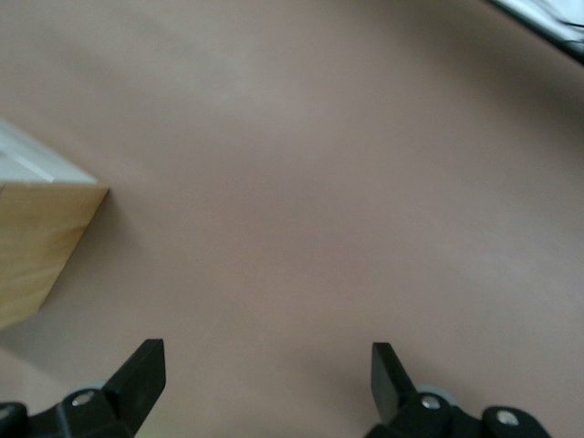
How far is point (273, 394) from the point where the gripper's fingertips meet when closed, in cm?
48.6

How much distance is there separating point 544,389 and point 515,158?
14.78 inches

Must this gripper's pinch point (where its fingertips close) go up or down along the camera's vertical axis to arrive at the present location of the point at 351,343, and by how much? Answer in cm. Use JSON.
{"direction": "down", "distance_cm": 14.1}

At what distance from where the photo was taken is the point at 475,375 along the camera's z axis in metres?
0.569

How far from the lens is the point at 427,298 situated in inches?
22.15

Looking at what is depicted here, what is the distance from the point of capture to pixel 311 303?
1.879 ft

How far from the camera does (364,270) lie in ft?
1.849

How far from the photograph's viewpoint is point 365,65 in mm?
536

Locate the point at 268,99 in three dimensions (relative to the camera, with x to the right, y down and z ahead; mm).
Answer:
(-40, -189, 547)

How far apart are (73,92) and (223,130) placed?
25.2 centimetres

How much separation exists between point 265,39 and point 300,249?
330 millimetres

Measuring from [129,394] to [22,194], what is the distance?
40.0cm

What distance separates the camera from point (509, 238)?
0.549 metres

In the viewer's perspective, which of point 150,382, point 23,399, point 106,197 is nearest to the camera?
point 150,382

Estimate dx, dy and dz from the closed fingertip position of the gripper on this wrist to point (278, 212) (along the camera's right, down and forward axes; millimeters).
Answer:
(-14, -73, 398)

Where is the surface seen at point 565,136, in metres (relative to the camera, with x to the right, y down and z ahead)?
(0.413, -0.128, 0.533)

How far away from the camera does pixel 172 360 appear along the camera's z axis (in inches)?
23.33

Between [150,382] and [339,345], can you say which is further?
[339,345]

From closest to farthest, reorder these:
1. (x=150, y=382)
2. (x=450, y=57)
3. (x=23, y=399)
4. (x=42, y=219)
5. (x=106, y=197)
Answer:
(x=150, y=382) → (x=42, y=219) → (x=450, y=57) → (x=106, y=197) → (x=23, y=399)

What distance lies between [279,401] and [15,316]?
0.437m

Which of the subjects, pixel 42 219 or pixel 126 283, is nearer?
pixel 42 219

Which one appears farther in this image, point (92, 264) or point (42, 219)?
point (92, 264)

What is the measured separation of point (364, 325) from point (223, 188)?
1.040 feet

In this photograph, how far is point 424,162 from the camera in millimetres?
544

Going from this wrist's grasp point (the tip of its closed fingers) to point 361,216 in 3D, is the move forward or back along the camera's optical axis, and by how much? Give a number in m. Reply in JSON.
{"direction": "forward", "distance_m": 0.392}

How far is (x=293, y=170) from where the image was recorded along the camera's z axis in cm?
55.5

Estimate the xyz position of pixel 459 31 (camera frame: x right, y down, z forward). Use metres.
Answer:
(0.250, -0.286, 0.529)
